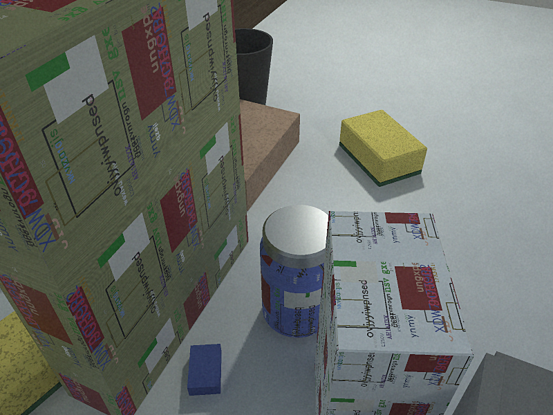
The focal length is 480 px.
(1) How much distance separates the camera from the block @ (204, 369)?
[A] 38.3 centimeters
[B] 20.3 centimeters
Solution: [A]
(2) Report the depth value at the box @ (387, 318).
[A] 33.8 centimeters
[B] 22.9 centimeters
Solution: [B]
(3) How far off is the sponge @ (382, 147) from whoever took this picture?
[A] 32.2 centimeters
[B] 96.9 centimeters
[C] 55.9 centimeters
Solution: [C]
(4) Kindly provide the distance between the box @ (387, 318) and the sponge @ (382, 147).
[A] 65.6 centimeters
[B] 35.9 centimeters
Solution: [B]
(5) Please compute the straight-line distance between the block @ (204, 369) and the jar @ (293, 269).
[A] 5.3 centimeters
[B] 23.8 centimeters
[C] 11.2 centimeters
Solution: [C]
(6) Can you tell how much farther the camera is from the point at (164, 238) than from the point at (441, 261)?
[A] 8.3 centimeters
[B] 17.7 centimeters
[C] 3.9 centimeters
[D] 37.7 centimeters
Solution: [A]
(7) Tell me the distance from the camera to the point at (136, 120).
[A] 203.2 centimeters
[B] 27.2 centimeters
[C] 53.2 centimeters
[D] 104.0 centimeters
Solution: [B]
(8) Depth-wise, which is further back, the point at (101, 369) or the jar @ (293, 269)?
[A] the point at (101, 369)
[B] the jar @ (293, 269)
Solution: [B]
